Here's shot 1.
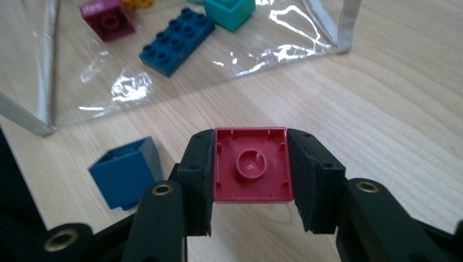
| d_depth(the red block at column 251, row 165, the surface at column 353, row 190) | 3 cm |
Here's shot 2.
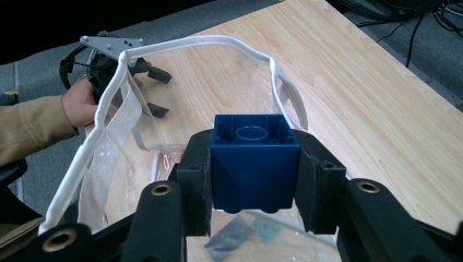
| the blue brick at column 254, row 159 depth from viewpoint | 9 cm |
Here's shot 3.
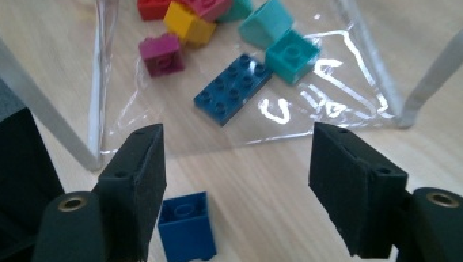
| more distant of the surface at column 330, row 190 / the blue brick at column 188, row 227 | the blue brick at column 188, row 227 |
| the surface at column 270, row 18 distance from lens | 25 cm |
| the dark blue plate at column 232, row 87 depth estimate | 24 cm |
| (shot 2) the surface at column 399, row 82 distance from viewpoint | 44 cm |
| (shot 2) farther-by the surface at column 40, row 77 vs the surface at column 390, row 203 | 134 cm |
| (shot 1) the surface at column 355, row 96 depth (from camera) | 17 cm |
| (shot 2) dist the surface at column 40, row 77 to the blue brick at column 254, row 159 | 177 cm |
